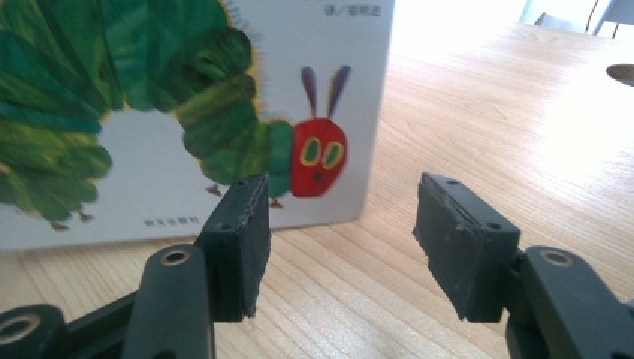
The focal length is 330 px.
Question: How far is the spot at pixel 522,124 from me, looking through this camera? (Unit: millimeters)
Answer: approximately 233mm

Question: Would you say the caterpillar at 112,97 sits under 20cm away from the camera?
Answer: yes

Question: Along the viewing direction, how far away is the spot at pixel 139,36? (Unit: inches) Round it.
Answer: approximately 5in

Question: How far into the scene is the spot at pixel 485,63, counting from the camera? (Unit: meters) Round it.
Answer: approximately 0.30m

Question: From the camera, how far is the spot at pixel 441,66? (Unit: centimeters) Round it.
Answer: approximately 30cm

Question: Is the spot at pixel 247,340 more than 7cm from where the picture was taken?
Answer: yes

